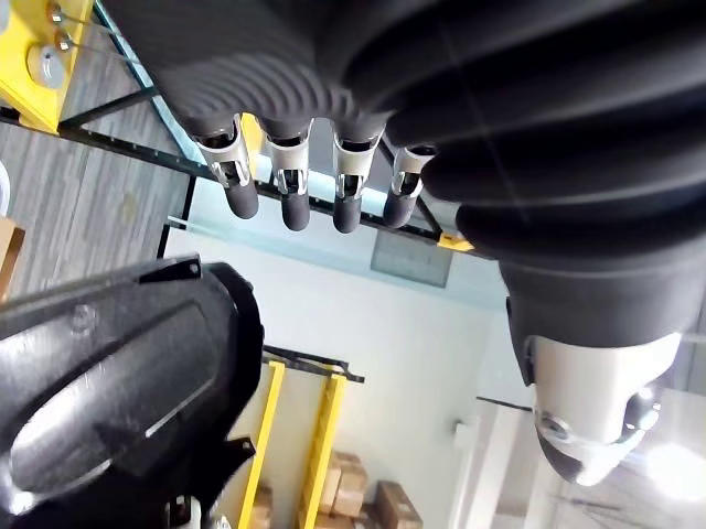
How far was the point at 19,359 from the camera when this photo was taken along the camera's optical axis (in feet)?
0.507

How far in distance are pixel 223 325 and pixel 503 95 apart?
25.0cm

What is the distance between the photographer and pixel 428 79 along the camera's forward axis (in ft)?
0.198

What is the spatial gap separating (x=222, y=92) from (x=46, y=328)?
0.552 ft

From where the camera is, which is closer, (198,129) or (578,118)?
(578,118)

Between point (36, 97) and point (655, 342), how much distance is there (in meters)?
1.087

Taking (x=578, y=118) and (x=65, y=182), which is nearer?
(x=578, y=118)

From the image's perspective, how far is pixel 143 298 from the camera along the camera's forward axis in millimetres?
210

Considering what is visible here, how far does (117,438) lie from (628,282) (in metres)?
0.243

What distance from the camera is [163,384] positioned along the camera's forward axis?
214 millimetres

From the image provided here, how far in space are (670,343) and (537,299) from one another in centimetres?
3.5

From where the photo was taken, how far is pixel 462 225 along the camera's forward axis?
81mm

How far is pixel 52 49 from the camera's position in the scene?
714 mm

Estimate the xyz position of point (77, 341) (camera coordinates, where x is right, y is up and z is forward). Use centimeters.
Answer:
(-15.1, -3.5, 17.8)

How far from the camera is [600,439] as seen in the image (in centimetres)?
10.6

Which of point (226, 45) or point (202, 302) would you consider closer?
point (226, 45)

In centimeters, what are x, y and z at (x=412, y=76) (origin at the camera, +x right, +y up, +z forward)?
(0.9, 3.7, 6.1)

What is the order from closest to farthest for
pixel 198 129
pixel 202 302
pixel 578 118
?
pixel 578 118, pixel 198 129, pixel 202 302

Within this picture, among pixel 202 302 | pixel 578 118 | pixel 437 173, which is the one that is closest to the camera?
pixel 578 118

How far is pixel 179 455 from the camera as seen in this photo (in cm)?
21.9

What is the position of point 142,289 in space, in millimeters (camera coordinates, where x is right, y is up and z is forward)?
(-138, -9, 211)

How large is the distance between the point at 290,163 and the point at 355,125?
0.214 feet

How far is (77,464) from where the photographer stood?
0.561 ft
